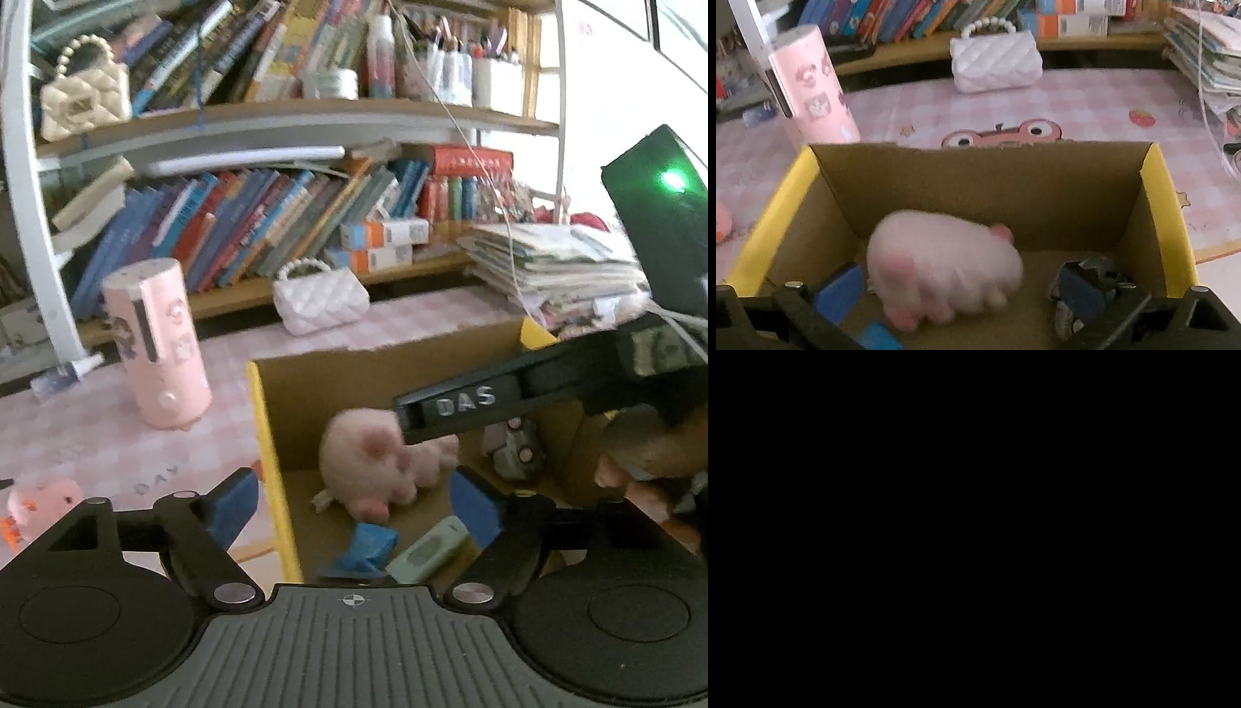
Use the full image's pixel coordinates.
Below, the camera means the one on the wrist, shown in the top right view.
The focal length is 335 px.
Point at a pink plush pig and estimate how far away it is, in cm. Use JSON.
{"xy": [944, 270], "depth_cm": 19.9}
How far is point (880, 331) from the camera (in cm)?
21.7
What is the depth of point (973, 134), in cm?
39.4
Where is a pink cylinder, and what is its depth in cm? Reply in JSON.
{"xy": [811, 86], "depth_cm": 31.9}
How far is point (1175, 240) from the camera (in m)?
0.14
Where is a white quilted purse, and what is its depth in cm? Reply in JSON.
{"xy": [994, 63], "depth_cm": 42.3}
